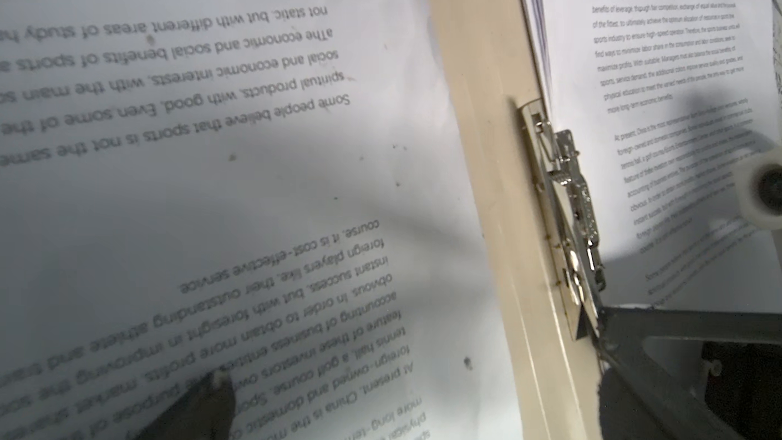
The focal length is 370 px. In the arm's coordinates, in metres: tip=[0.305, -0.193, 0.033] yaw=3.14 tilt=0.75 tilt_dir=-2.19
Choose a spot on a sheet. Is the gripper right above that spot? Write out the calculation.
Sheet: at (176, 186)
Spot straight below the gripper: (375, 363)
Offset right in the picture ≈ -0.055 m
Offset up in the picture ≈ 0.049 m
Picture right, in the arm's axes = (cos(yaw), sin(yaw)) = (cos(3.14), sin(3.14)) = (-1.000, 0.002)
Picture up, in the arm's axes = (-sin(yaw), cos(yaw)) = (-0.002, -1.000)
Move = offset right × picture right + offset up × picture up = -0.055 × (-1.000, 0.002) + 0.049 × (-0.002, -1.000) = (0.055, -0.049) m
Goal = tip + move = (0.305, -0.193) + (0.055, -0.049) = (0.360, -0.242) m
Distance to move = √(0.055² + (-0.049)²) = 0.074 m
Lined up (within 0.02 m)? 0.074 ≥ 0.02, so no
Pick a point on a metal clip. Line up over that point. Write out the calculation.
Metal clip: at (553, 153)
Spot straight below the gripper: (375, 363)
Offset right in the picture ≈ 0.077 m
Offset up in the picture ≈ 0.066 m
Picture right, in the arm's axes = (cos(yaw), sin(yaw)) = (cos(3.14), sin(3.14)) = (-1.000, 0.002)
Picture up, in the arm's axes = (-sin(yaw), cos(yaw)) = (-0.002, -1.000)
Move = offset right × picture right + offset up × picture up = 0.077 × (-1.000, 0.002) + 0.066 × (-0.002, -1.000) = (-0.077, -0.066) m
Goal = tip + move = (0.305, -0.193) + (-0.077, -0.066) = (0.228, -0.259) m
Distance to move = √((-0.077)² + (-0.066)²) = 0.101 m
Lined up before the move (within 0.02 m)? 0.101 ≥ 0.02, so no
